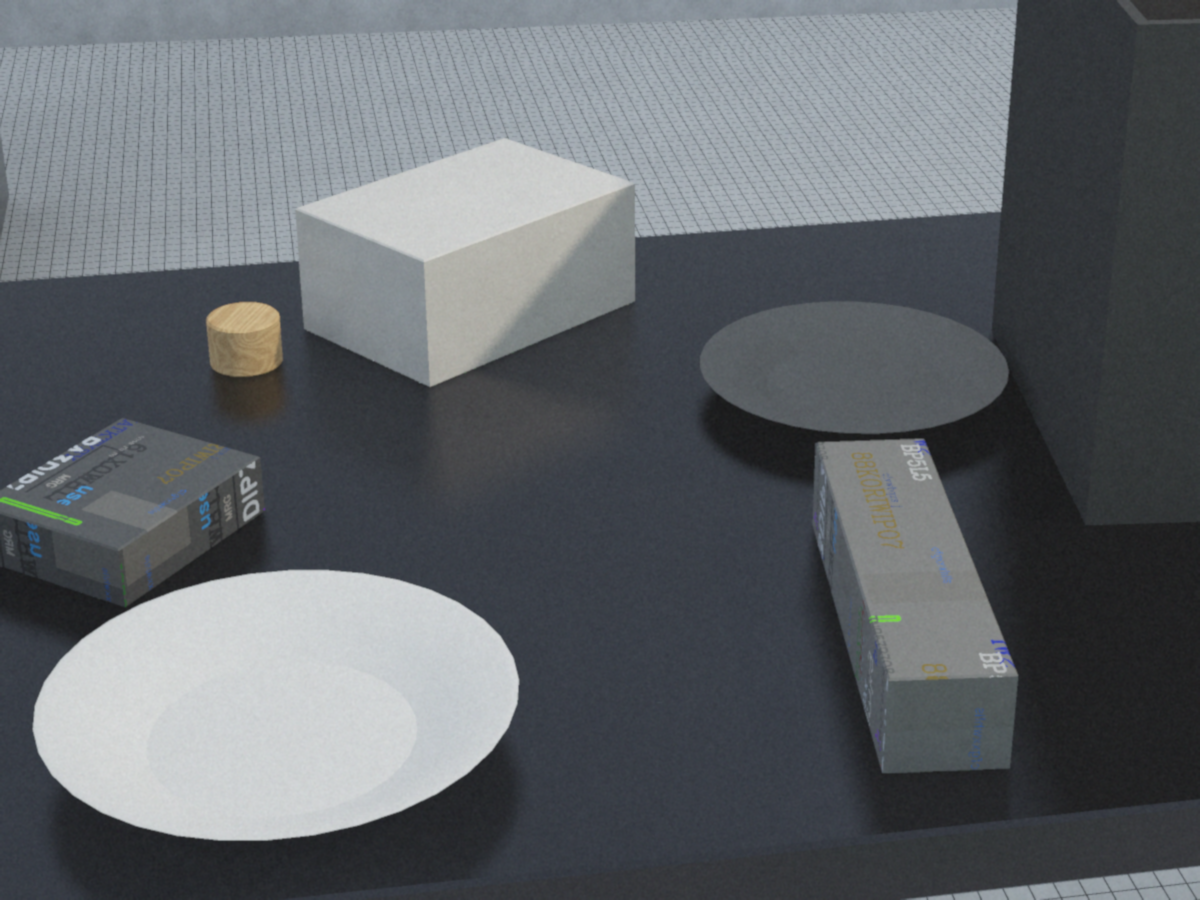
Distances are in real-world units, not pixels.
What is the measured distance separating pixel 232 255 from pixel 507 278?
206.5 centimetres

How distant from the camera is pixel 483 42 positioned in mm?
3958

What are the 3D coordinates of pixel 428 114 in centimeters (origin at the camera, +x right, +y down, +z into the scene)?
(-27.5, -53.7, 362.2)

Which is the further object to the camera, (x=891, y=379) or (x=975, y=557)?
(x=891, y=379)

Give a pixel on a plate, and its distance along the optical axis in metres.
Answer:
(275,705), 0.844 metres

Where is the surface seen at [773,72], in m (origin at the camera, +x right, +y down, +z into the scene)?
(0.291, -0.634, 3.795)

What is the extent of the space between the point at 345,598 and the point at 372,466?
14.5 cm

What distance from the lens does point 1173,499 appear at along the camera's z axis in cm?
96.3

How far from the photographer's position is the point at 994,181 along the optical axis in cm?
333.5

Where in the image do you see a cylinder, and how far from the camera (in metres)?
[244,339], 1.094 metres

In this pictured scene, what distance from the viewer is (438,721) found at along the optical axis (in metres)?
0.827

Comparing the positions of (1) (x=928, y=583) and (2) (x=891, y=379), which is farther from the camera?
(2) (x=891, y=379)

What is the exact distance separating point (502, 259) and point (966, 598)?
0.352m

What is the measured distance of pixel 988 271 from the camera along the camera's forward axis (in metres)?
1.212

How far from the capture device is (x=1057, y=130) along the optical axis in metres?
0.995

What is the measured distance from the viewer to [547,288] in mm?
1128

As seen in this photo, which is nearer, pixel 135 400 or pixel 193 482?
pixel 193 482

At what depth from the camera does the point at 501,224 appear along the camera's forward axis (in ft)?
3.609

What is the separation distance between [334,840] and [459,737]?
0.197 feet
